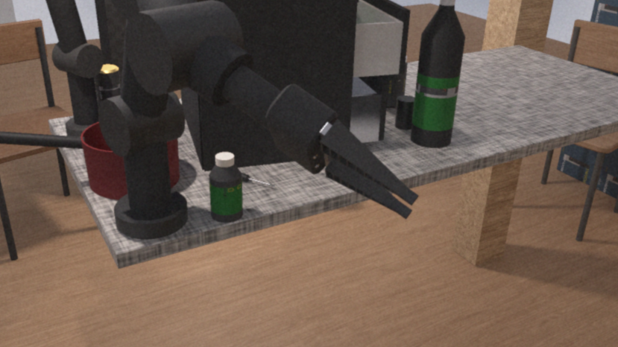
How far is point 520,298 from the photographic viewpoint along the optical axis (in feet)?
7.757

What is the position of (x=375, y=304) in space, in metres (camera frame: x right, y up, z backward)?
(0.247, -0.491, -2.307)

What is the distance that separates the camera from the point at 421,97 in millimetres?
1285

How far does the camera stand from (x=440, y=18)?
121.7 cm

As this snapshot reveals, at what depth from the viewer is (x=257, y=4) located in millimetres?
1081

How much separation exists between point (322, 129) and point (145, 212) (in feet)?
1.619

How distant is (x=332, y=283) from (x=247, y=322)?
388mm

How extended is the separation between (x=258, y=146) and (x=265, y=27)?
0.232 m

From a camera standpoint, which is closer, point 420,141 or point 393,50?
point 393,50

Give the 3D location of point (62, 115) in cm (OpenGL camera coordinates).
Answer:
(-107.6, 25.6, -268.9)

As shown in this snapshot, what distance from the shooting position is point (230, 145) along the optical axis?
118.7cm

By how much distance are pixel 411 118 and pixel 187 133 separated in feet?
1.645

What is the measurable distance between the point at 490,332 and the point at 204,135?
1.469 metres

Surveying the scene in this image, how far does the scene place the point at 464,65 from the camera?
186.2 centimetres

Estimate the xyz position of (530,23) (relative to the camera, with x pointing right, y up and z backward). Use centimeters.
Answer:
(76.1, 51.6, -211.9)

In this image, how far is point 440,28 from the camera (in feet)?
3.988

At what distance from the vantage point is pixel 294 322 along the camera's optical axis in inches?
86.89

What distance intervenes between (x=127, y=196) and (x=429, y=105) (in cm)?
63.2

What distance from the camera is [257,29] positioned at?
1.101 m
